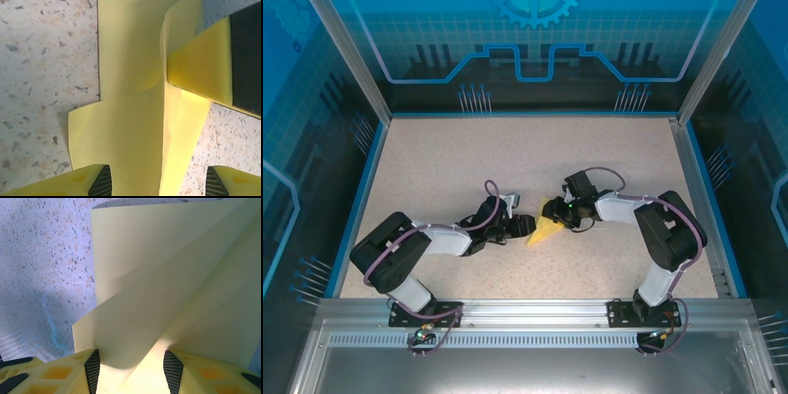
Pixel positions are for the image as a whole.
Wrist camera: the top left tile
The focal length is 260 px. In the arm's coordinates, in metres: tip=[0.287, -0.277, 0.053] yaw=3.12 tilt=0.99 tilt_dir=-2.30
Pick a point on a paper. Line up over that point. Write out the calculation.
Paper: pixel (128, 36)
Going straight down, the gripper lands at: (97, 167)
Offset right in the image ≈ 0.015 m
Offset up in the image ≈ 0.070 m
Image right, in the arm's axes = (cos(yaw), sin(yaw)) = (cos(3.12), sin(3.12)) = (-1.000, 0.022)
Image up, in the arm's axes = (-sin(yaw), cos(yaw)) = (-0.022, -1.000)
Move = offset right × image right + offset up × image up = 0.015 × (-1.000, 0.022) + 0.070 × (-0.022, -1.000) = (-0.017, -0.070) m
Target = tip + move = (0.287, -0.277) + (-0.017, -0.070) = (0.270, -0.347) m
Distance to move = √((-0.017)² + (-0.070)²) = 0.072 m
Already lined up (within 0.02 m)? 0.072 ≥ 0.02, so no
